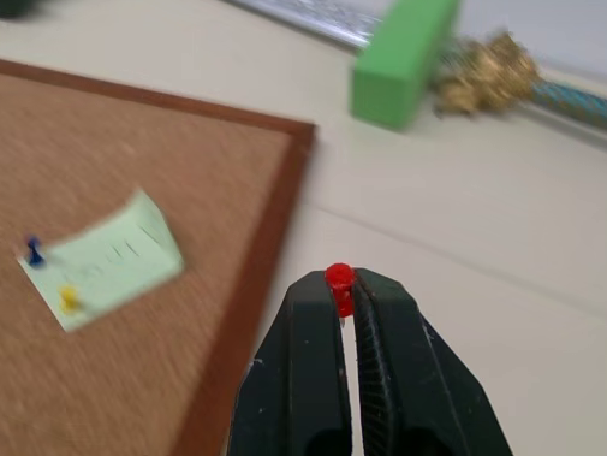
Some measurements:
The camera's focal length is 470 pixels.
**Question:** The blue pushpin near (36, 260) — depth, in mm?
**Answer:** 224 millimetres

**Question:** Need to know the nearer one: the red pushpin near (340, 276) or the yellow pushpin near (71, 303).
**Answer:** the red pushpin

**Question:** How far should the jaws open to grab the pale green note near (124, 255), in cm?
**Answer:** 7.0 centimetres

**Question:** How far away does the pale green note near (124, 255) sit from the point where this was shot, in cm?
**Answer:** 23.6 centimetres

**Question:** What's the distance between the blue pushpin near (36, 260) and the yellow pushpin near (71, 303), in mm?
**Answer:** 32 millimetres

